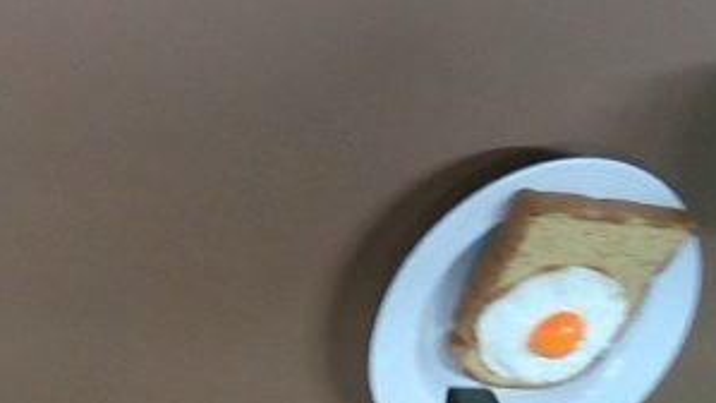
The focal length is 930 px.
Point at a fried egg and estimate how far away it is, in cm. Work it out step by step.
Pixel: (554, 320)
Edge pixels: (483, 361), (623, 291)
Apparent size = √((623 − 483)² + (361 − 291)²) = 157 px
Actual size ≈ 9.1 cm
Distance = focal length × actual size ÷ apparent size = 930 × 9.1 ÷ 157 = 53.9 cm
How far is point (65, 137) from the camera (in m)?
0.47
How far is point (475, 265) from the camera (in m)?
0.55
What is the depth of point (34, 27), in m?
0.45
